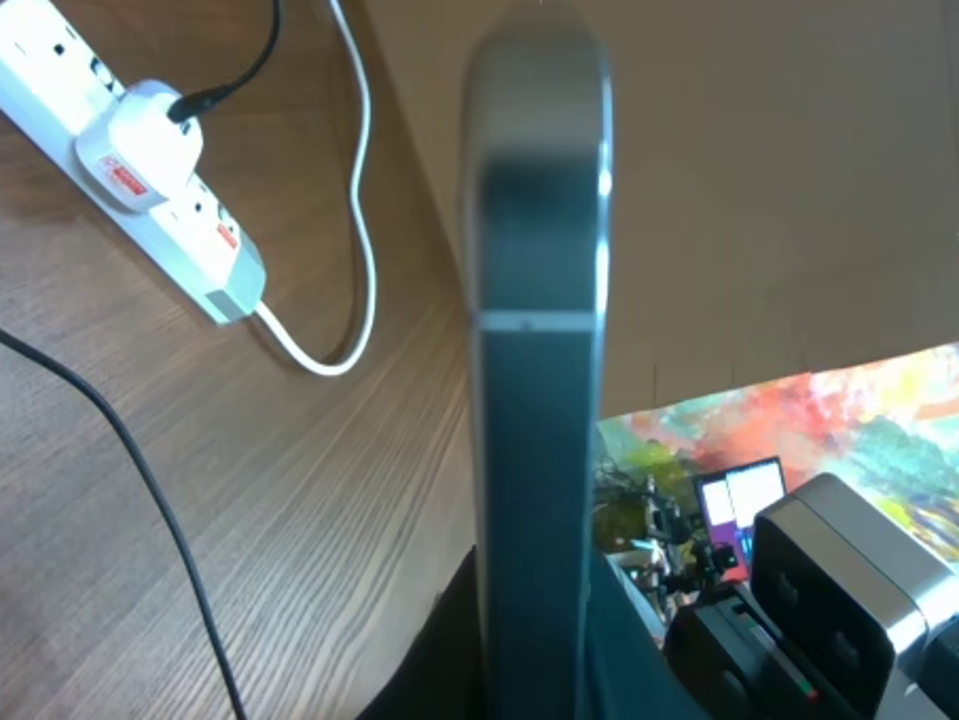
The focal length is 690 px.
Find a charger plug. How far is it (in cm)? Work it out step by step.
Position in the image: (138, 149)
Edge pixels: (106, 189), (172, 123)
Size in pixels = √((172 - 106)² + (189 - 123)²) = 93 px
Actual size ≈ 4.8 cm
Distance from the camera = focal length × actual size / size in pixels = 690 × 4.8 / 93 = 35.6 cm
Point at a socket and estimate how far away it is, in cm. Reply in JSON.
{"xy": [20, 51], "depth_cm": 32.5}
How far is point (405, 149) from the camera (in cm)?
86.4
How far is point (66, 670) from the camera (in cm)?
30.5
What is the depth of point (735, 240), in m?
0.895
